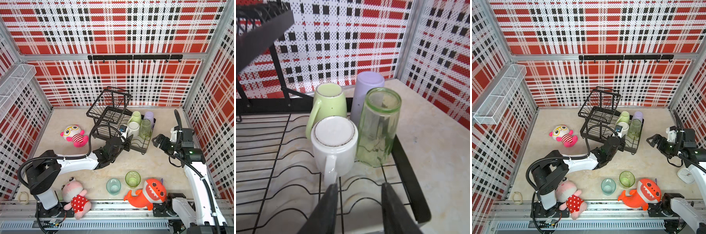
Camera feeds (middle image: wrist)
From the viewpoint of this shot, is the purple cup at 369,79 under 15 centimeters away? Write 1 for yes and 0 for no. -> 0
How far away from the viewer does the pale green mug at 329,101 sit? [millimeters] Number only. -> 267
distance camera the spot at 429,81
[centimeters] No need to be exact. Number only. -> 56
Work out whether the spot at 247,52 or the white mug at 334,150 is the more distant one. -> white mug at 334,150
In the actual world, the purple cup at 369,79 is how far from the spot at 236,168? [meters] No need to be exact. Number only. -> 0.31
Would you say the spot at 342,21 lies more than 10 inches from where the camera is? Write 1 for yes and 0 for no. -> 1
